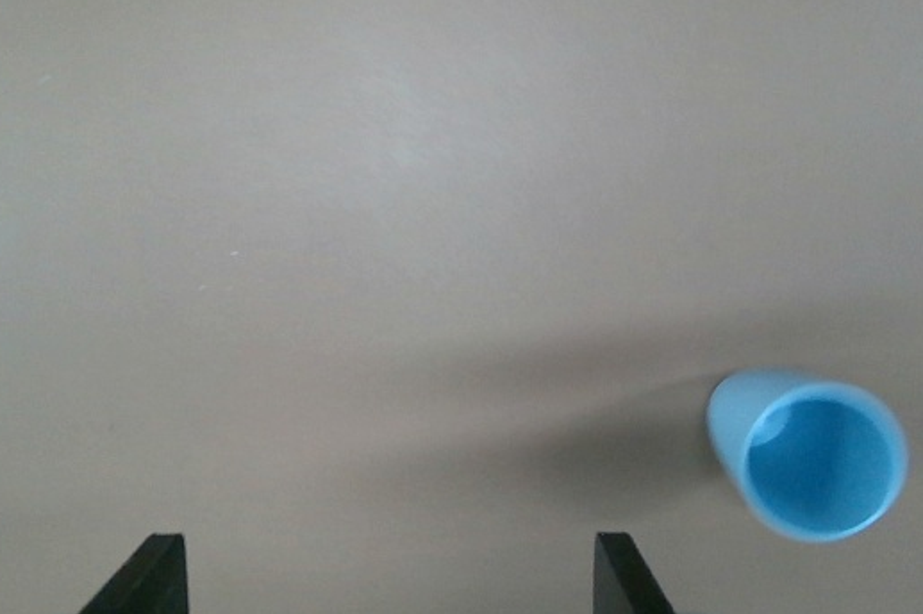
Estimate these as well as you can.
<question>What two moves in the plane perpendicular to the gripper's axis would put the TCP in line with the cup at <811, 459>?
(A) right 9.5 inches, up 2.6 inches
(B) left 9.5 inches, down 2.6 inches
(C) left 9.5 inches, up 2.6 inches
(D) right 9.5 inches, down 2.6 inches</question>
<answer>(D) right 9.5 inches, down 2.6 inches</answer>
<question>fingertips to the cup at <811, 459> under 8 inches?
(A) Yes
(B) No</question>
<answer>(B) No</answer>
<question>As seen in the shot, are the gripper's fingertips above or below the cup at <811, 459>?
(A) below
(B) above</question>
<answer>(A) below</answer>
